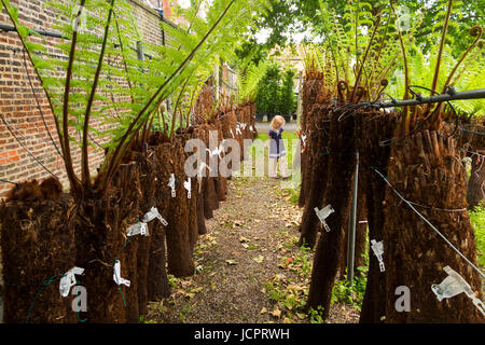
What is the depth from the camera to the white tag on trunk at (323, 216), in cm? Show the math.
Opposite edges: (328, 204), (328, 231)
Physical size across the line of sight ≈ 23.6 cm
Size in the image = 231 − 204 = 27 px
Focal length ≈ 300 px
Distance = focal length × physical size ÷ size in the image = 300 × 23.6 ÷ 27 = 262.2 cm
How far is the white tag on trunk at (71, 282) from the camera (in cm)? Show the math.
Opposite edges: (80, 267), (61, 295)
Physical size across the line of sight ≈ 15.9 cm
Size in the image = √((80 − 61)² + (295 − 267)²) = 34 px
Distance = focal length × physical size ÷ size in the image = 300 × 15.9 ÷ 34 = 140.3 cm
